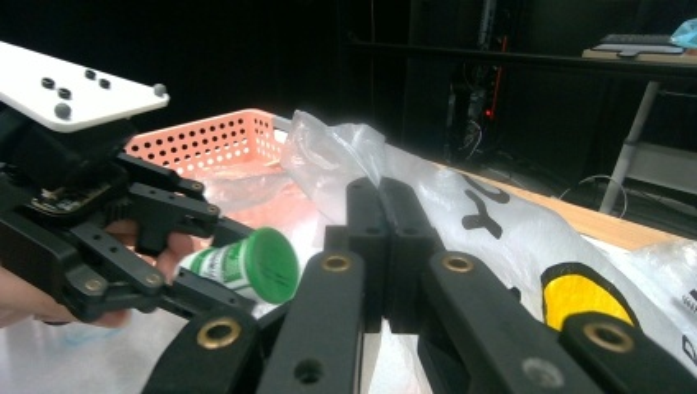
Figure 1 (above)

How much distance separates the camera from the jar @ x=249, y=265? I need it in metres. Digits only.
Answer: 0.16
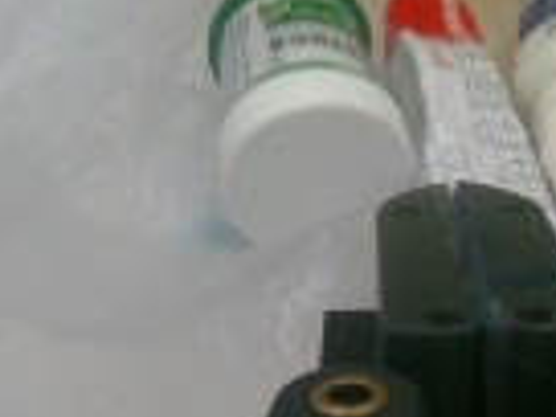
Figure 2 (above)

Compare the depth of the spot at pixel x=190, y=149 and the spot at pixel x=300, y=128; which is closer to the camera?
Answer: spot at pixel x=300, y=128
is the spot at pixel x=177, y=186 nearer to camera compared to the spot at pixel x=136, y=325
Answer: no
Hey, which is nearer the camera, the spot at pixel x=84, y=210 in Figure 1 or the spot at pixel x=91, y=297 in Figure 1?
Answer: spot at pixel x=91, y=297 in Figure 1
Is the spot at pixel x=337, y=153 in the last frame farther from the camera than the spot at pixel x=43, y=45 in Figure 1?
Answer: no
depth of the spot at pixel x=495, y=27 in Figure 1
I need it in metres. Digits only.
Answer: 1.80
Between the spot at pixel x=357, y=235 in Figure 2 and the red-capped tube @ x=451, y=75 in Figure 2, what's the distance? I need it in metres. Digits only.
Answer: 0.04
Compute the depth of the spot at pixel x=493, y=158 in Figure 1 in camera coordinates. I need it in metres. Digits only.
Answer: 1.96
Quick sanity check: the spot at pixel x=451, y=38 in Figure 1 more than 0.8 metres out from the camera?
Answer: yes
